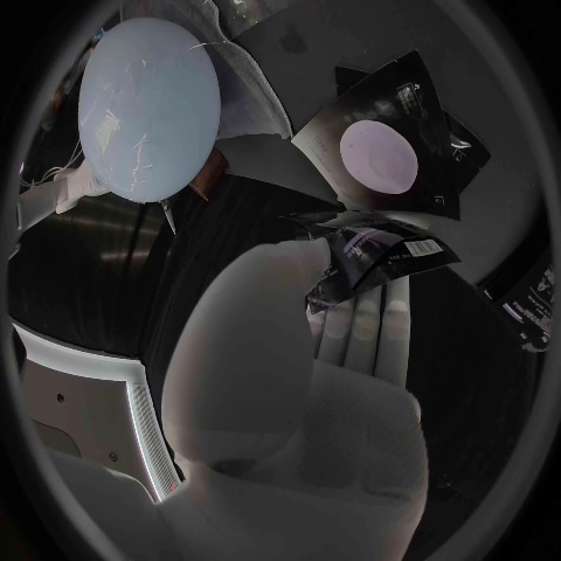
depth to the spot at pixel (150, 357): 1.11 metres
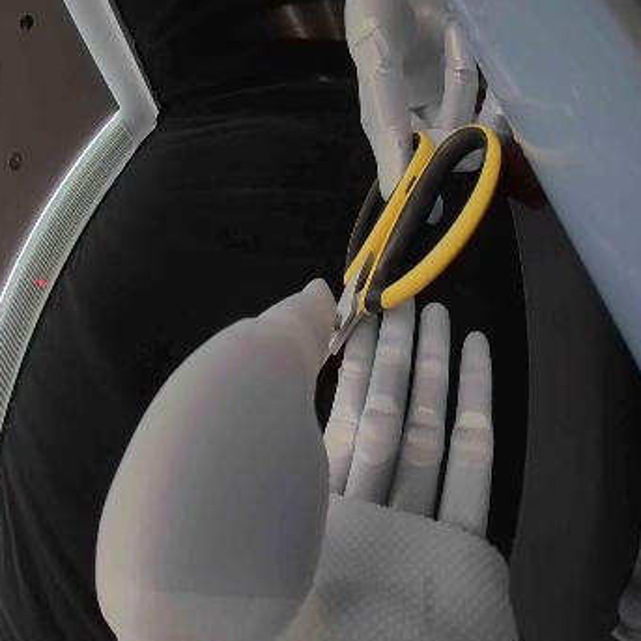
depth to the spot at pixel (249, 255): 0.70 metres
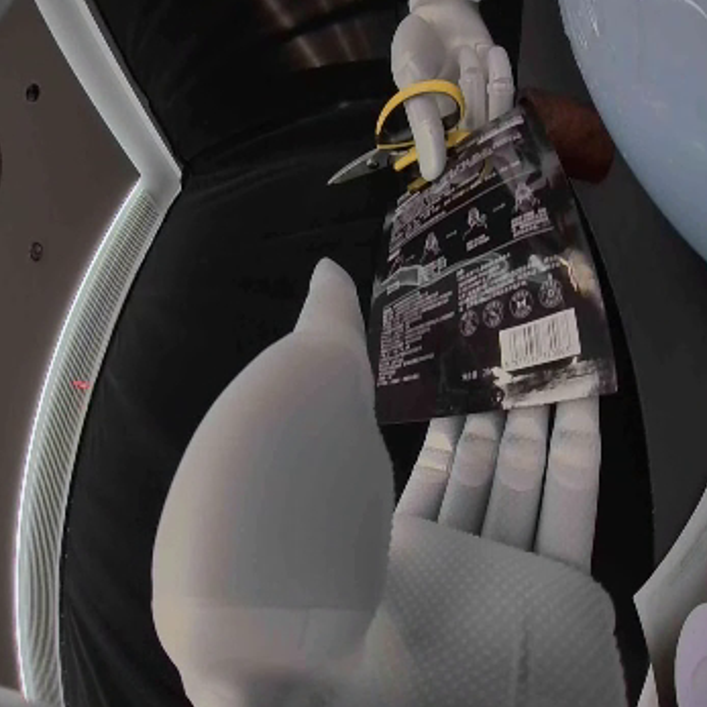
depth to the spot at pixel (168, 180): 1.20 metres
